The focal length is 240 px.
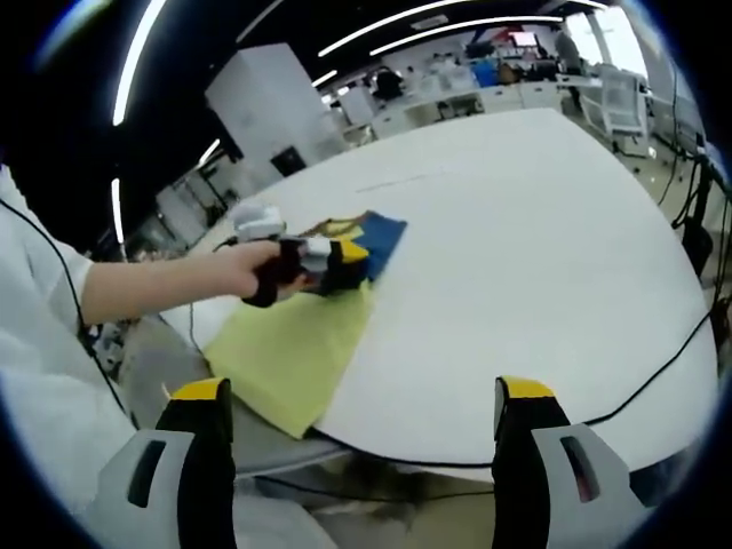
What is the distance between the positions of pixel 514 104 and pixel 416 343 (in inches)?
92.62

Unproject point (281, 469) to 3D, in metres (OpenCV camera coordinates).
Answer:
(-0.071, 0.172, 0.155)

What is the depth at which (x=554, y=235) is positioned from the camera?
0.253 metres

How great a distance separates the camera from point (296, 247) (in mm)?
299

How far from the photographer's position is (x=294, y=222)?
736 millimetres

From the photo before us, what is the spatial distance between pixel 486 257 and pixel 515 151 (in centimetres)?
39.1

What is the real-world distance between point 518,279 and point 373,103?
109.13 inches

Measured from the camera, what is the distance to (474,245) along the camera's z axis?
318mm

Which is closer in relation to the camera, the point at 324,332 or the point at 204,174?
the point at 324,332

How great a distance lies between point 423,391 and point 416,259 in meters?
0.198

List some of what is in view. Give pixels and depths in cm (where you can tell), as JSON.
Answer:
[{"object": "yellow template", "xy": [292, 360], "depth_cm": 31.8}, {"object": "black cable", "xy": [652, 379]}]

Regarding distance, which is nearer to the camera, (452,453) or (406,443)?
(452,453)

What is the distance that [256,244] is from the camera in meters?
0.286

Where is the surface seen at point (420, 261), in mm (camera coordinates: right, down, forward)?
(85, -20, 347)

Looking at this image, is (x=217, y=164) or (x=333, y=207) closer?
(x=333, y=207)

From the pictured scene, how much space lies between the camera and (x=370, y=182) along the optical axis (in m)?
0.685

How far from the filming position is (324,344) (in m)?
0.314

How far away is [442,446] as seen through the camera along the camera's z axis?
0.163 meters
